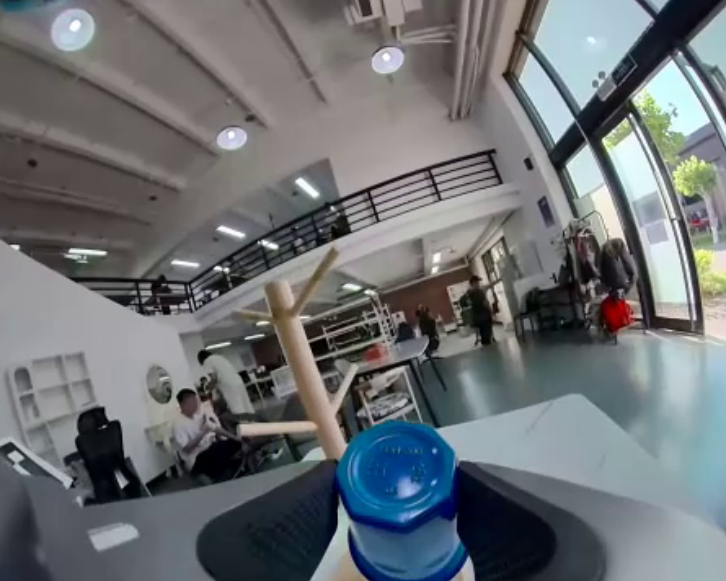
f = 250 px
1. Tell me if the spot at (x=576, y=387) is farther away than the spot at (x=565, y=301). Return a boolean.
False
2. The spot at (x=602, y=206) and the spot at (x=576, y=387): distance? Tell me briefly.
About 2.49 metres apart.
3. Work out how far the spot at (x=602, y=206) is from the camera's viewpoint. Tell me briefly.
Looks like 2.34 metres.
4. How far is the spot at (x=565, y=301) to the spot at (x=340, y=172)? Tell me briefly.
Approximately 5.00 metres.
